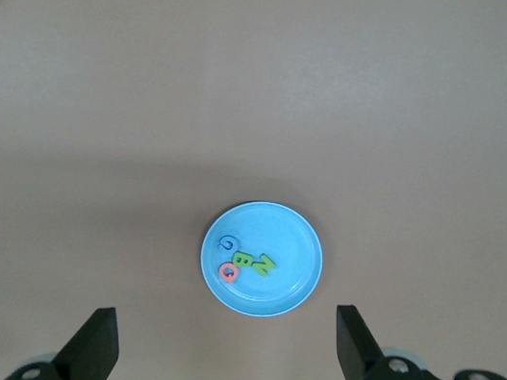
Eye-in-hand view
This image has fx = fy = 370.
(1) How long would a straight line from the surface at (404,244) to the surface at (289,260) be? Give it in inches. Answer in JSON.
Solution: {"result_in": 7.6}
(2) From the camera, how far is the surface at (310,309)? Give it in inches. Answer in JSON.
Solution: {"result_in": 25.6}
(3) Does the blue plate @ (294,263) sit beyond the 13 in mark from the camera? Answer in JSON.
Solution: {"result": true}
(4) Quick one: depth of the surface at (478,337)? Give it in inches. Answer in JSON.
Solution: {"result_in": 25.5}
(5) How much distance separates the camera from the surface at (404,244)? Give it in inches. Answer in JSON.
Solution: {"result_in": 24.4}
